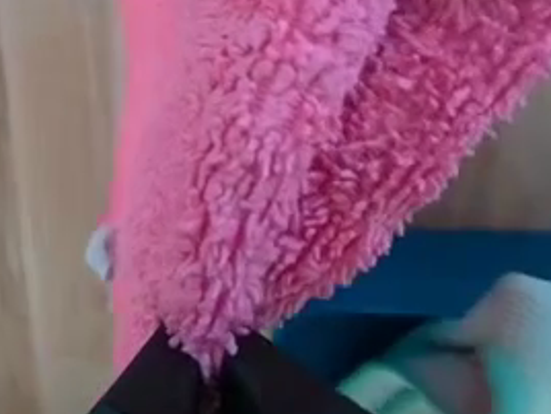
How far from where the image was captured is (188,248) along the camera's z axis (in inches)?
3.66

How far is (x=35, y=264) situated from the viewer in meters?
0.28

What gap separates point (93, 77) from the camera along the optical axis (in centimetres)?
24.3

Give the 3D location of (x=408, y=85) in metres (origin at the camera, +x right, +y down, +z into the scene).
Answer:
(0.018, -0.017, 0.102)

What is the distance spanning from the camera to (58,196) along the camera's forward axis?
264 mm

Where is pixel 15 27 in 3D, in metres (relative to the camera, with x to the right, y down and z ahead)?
(-0.096, -0.067, 0.235)

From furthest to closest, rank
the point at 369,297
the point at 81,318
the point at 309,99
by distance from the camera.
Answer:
1. the point at 81,318
2. the point at 369,297
3. the point at 309,99

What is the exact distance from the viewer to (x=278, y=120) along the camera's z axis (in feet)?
0.30

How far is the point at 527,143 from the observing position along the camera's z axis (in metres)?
0.25

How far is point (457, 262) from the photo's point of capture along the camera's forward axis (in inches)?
9.38

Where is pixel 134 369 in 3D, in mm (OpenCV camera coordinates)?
(-18, 20, 81)

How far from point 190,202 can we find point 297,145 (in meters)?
0.02

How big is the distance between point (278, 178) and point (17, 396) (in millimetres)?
269

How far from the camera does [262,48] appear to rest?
90mm

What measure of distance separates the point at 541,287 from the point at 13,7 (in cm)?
19.2

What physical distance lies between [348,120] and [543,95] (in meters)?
0.17

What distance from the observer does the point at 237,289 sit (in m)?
0.09

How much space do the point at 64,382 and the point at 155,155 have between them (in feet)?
0.79

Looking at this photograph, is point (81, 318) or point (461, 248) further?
point (81, 318)

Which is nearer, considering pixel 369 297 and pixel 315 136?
pixel 315 136

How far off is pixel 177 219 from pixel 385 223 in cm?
3.2

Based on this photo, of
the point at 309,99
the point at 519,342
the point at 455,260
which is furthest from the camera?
the point at 455,260

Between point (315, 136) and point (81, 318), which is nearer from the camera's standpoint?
point (315, 136)
